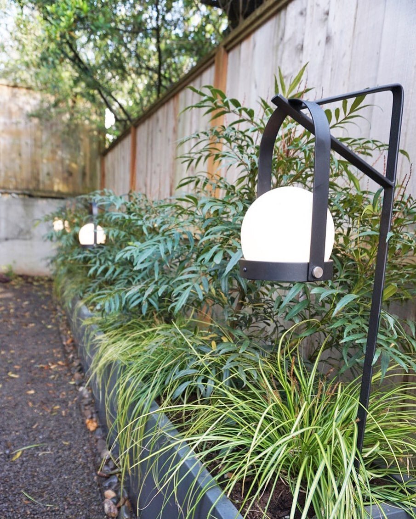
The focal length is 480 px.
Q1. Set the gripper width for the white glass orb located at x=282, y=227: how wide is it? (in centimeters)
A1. 14.7 centimeters.

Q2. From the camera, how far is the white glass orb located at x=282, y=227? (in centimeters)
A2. 74.6 centimeters.

